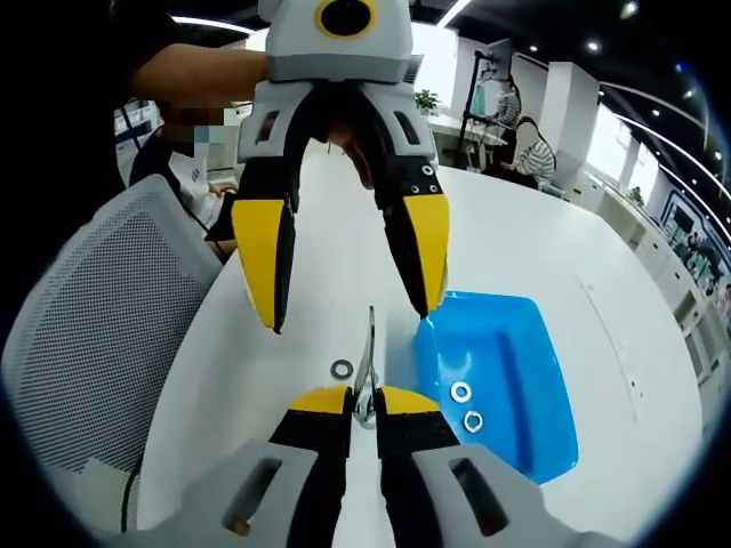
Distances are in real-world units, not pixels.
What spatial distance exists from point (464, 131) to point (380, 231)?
5.647ft

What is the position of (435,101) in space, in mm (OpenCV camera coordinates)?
(846, -2190, 2290)

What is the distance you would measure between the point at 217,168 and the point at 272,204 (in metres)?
3.73

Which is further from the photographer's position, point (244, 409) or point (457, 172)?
point (457, 172)

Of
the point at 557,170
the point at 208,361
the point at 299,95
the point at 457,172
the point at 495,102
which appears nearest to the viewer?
the point at 299,95

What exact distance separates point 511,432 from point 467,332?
11.0 cm

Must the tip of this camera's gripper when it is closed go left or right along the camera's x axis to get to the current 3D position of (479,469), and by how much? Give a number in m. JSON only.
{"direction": "right", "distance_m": 0.026}

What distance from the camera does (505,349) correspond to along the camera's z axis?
212 mm

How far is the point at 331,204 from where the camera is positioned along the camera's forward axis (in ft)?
1.34

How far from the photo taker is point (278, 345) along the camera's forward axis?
0.684 feet

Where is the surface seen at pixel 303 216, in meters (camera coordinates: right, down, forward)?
(-0.103, -0.102, 0.373)

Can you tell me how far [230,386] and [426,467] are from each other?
0.19m

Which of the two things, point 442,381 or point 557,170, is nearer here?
point 442,381

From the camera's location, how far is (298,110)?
0.09 meters

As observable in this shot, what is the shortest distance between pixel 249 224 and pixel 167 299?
0.751ft

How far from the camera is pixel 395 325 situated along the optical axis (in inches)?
9.25

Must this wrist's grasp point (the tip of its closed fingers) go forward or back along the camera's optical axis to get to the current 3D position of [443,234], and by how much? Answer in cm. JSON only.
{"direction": "back", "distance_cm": 2.7}

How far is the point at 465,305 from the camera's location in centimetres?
20.3

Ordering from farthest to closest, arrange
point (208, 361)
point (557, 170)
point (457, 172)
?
point (557, 170), point (457, 172), point (208, 361)

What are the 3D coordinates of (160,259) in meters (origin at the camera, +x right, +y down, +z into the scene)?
(-0.236, -0.022, 0.201)

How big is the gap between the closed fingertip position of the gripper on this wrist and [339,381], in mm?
73

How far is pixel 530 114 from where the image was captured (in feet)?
8.64

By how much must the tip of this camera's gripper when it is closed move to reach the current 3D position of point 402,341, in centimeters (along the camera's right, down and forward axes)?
(3.0, -0.2, 9.6)

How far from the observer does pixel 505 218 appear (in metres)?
0.44

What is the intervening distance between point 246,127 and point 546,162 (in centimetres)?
220.3

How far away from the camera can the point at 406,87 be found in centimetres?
10.5

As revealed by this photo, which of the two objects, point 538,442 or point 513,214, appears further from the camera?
point 513,214
